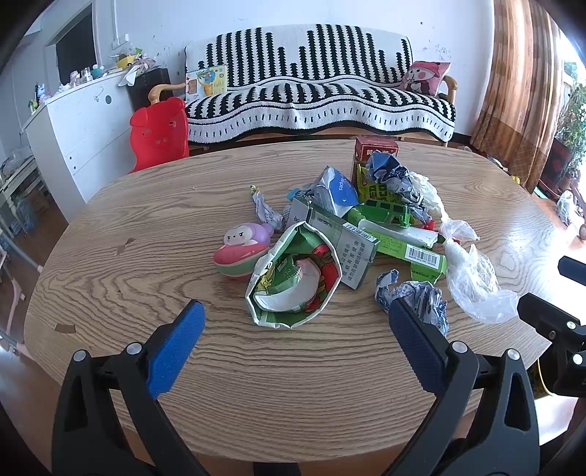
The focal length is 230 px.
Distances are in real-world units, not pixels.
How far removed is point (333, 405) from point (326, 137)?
3.479ft

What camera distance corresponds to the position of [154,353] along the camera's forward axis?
61mm

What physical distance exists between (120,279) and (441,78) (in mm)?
1552

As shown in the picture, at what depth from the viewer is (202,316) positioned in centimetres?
10.5

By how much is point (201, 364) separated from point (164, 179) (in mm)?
390

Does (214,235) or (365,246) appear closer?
(365,246)

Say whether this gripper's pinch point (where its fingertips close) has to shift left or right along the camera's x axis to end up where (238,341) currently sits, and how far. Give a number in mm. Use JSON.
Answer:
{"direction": "left", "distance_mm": 48}

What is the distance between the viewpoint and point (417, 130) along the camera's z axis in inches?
36.00

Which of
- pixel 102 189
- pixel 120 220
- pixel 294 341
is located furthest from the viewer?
pixel 102 189

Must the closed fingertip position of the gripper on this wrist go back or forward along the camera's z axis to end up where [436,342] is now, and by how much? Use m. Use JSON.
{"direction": "back", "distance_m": 0.064}

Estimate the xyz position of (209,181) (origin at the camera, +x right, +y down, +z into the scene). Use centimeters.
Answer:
(-15.0, -10.4, 37.7)

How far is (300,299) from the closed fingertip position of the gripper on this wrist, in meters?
0.055

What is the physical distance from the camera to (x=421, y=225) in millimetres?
238

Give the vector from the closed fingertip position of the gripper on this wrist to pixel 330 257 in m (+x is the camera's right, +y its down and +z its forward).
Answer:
(0.032, -0.019, 0.054)

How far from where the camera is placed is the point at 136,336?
0.180 m

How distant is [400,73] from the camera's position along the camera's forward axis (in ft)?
3.629

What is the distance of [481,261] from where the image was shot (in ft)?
0.658

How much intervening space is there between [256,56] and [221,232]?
55.77 inches

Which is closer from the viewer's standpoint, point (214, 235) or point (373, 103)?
point (214, 235)

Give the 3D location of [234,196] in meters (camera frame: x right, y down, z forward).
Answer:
(-0.089, -0.065, 0.334)

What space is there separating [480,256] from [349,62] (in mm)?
1482

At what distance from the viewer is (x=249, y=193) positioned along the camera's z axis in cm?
33.7

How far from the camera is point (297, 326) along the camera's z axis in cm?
18.8

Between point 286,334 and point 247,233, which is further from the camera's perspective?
point 247,233

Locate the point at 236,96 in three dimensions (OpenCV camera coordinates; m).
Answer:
(-0.266, -0.674, 0.886)

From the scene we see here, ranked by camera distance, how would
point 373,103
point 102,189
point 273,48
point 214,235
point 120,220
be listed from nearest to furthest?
point 214,235 < point 120,220 < point 102,189 < point 373,103 < point 273,48

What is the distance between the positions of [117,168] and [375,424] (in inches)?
65.40
